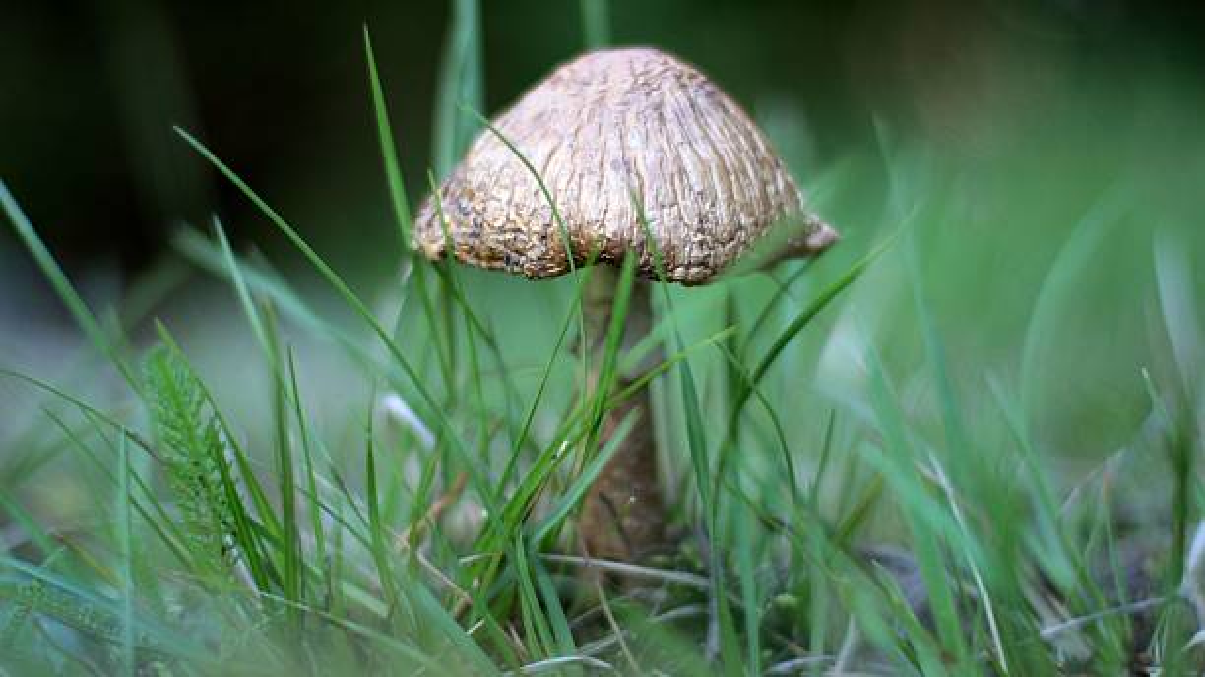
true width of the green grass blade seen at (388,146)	0.1 in
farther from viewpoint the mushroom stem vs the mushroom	the mushroom stem
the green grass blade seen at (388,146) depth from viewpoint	9.6 in
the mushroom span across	2.4 in
